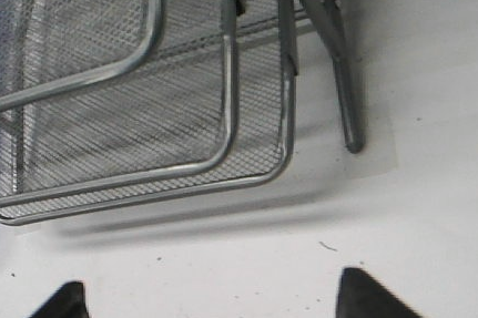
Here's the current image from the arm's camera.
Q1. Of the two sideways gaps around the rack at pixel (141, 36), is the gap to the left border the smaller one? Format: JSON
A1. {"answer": "yes"}

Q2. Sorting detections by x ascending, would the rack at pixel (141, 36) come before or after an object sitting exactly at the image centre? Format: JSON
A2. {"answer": "before"}

